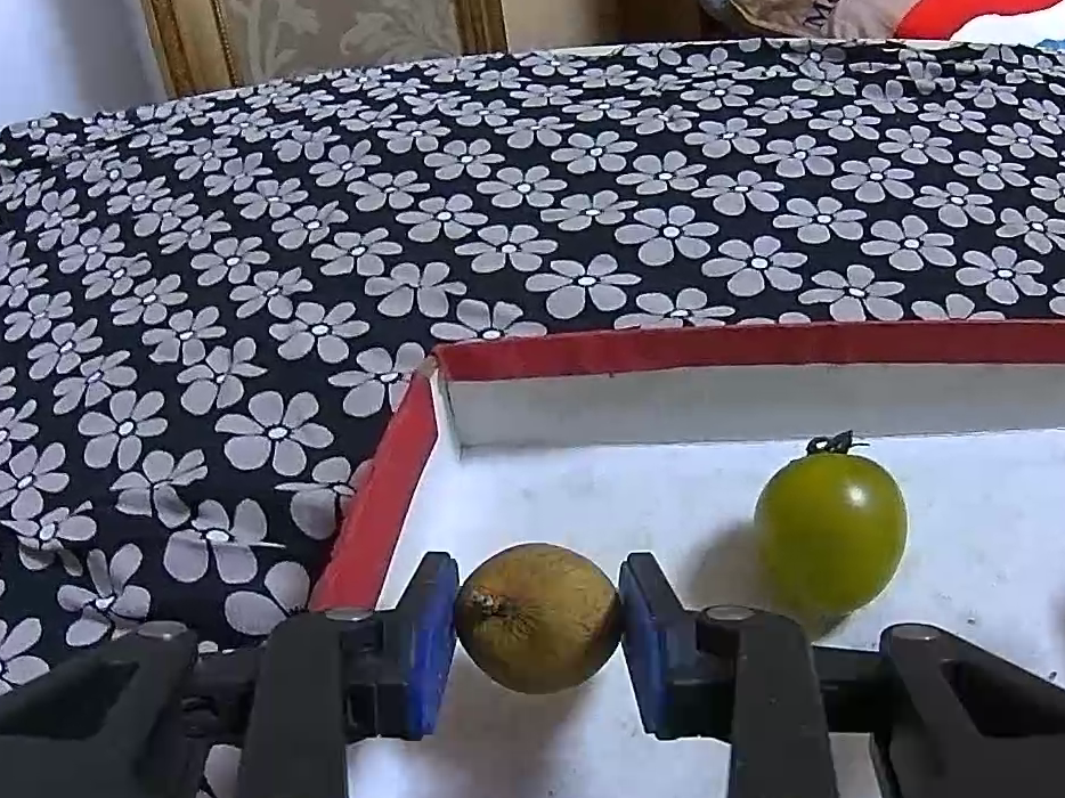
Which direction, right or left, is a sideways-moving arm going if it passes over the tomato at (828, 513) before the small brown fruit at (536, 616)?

left

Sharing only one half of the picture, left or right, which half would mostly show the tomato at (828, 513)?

right

